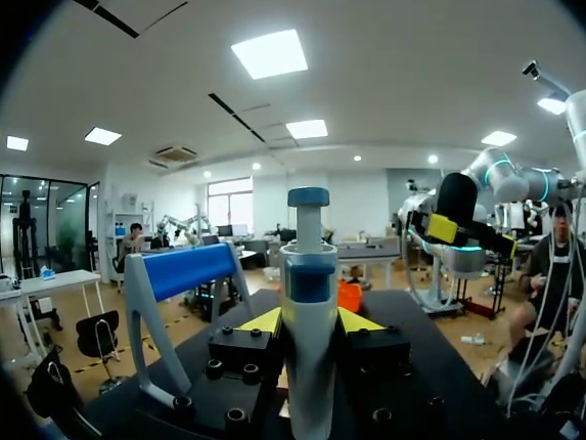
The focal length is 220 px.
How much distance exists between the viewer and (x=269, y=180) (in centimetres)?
586.3

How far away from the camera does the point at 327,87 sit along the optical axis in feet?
7.24

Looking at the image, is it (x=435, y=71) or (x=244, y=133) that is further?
(x=244, y=133)

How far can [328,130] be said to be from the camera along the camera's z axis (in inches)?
135.16

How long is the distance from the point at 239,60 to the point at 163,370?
7.571 feet

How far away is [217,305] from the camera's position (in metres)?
0.52

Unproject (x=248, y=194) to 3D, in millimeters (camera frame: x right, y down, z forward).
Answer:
(-1268, -706, 6016)

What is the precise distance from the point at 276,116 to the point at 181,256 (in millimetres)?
3029

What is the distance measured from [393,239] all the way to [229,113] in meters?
4.32

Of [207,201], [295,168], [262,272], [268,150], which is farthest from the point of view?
[207,201]

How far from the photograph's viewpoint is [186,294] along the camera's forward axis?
283.0 centimetres

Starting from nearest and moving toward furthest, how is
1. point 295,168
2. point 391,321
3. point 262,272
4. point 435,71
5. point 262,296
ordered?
point 391,321, point 262,296, point 435,71, point 262,272, point 295,168

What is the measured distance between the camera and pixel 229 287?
287.0 centimetres

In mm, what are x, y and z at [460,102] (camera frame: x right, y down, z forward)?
(2225, -1639, 1962)

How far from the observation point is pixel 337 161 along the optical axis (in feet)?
16.01

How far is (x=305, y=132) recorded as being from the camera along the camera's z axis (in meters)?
3.44

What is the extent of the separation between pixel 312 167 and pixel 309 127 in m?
2.15

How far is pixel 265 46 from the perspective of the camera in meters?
1.44

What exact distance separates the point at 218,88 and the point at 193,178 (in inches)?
158.05

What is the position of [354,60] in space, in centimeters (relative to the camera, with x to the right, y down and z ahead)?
(57.6, -160.1, 168.0)

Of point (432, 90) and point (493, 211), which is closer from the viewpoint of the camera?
point (432, 90)

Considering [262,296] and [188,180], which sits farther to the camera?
[188,180]

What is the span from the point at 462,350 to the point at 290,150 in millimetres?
4159
